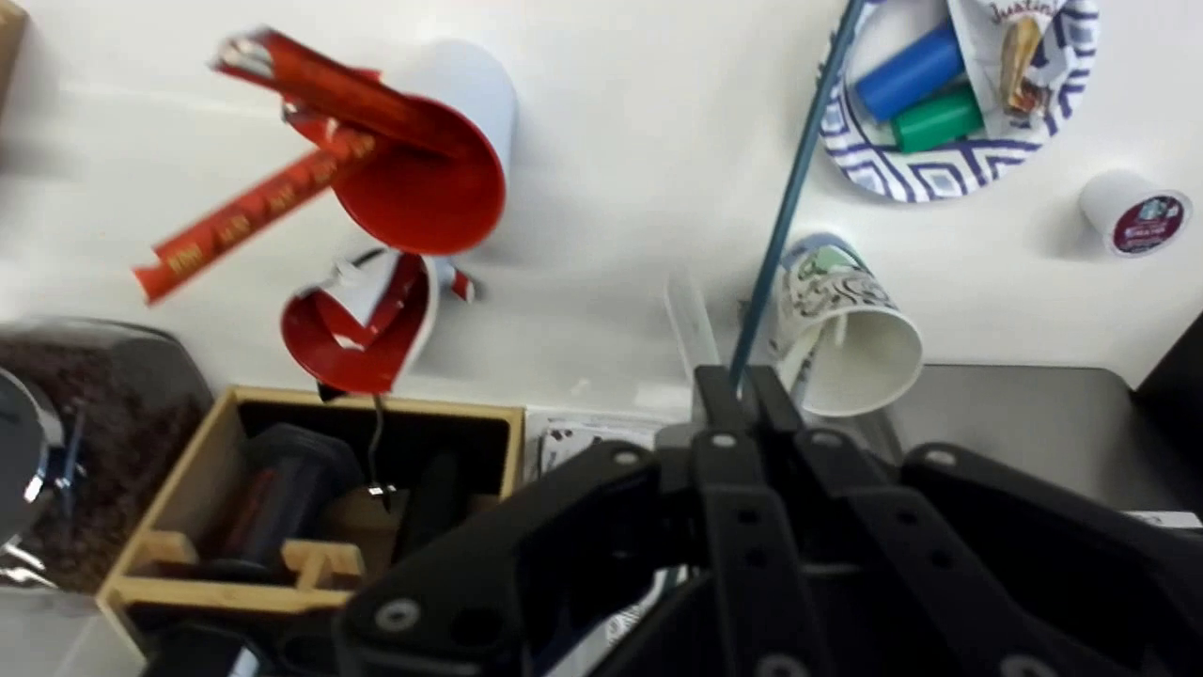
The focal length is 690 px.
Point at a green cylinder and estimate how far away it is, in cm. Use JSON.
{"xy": [942, 118], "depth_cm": 41.3}
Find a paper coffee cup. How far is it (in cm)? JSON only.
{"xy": [846, 339], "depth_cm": 46.0}
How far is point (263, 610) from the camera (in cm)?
48.8
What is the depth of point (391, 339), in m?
0.471
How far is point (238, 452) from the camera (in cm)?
60.5
